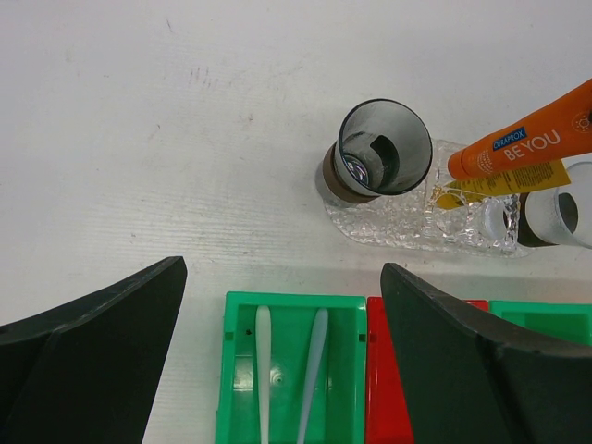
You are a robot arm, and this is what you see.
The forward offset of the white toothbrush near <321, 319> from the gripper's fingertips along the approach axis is 0.079m.
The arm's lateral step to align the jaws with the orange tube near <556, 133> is 0.172m to the right.
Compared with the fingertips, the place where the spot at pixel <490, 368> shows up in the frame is lower.
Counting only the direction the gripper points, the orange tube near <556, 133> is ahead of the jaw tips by 0.114m.
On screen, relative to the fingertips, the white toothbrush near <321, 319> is lower.
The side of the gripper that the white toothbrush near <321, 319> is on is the right.
